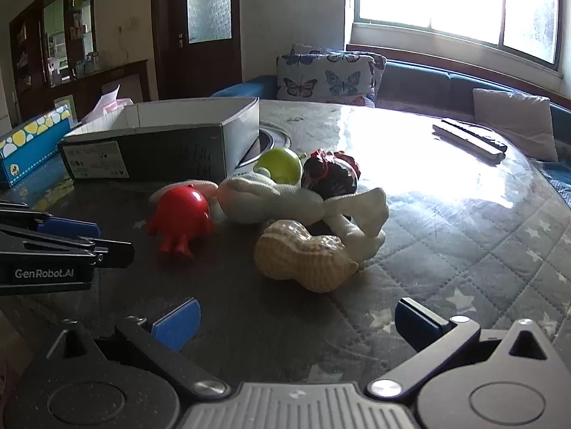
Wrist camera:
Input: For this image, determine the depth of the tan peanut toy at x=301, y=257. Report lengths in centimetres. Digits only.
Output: 20.2
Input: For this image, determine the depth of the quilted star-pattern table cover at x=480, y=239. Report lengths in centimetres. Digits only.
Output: 26.8
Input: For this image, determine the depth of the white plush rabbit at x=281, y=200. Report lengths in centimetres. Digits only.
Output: 24.9
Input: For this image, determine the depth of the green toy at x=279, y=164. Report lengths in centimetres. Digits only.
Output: 30.4
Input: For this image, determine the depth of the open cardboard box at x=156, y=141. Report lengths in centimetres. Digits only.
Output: 33.0
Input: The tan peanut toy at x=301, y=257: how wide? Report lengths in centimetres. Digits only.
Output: 3.4
